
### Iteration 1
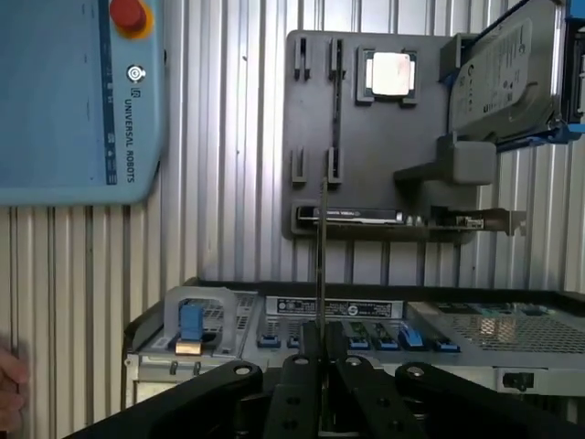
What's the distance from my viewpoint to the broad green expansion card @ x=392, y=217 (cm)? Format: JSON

{"estimate_cm": 30.8}

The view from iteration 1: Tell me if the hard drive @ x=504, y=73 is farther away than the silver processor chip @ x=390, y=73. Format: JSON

{"estimate": false}

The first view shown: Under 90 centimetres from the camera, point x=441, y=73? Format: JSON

{"estimate": true}


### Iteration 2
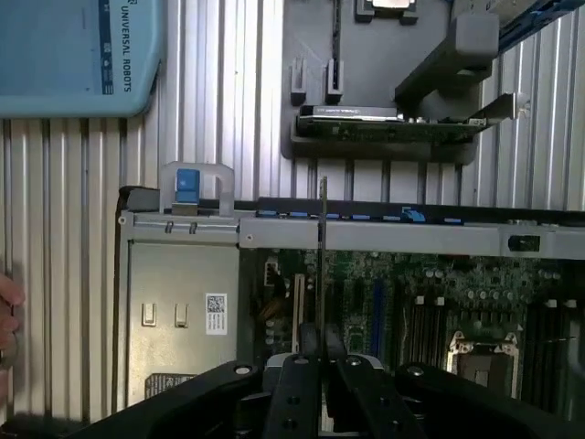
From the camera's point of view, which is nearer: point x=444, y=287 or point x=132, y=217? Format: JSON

{"estimate": "point x=132, y=217"}

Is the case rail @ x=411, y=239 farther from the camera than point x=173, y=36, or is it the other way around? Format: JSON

{"estimate": "point x=173, y=36"}


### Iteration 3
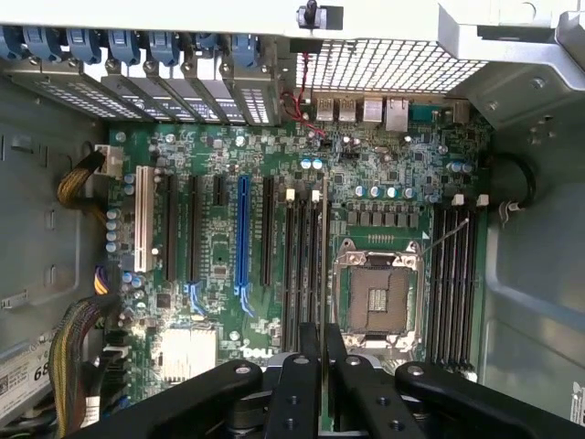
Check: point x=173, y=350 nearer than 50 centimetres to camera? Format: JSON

{"estimate": true}

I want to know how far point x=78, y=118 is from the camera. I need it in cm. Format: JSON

{"estimate_cm": 26.9}

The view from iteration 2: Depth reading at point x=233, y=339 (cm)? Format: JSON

{"estimate_cm": 22.0}

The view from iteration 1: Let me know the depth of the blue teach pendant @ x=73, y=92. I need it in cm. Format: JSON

{"estimate_cm": 34.4}

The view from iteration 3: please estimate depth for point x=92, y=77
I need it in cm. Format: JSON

{"estimate_cm": 19.6}

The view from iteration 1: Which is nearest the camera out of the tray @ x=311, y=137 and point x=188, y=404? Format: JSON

{"estimate": "point x=188, y=404"}

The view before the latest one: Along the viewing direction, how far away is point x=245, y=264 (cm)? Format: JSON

{"estimate_cm": 25.3}

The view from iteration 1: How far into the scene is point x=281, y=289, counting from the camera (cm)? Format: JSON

{"estimate_cm": 37.3}

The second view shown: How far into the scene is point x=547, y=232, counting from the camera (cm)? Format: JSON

{"estimate_cm": 21.8}

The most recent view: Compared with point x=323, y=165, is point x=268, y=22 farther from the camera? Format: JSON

{"estimate": false}

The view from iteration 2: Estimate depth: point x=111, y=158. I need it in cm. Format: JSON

{"estimate_cm": 37.6}

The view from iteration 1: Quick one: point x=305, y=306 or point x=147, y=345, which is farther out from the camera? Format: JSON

{"estimate": "point x=305, y=306"}

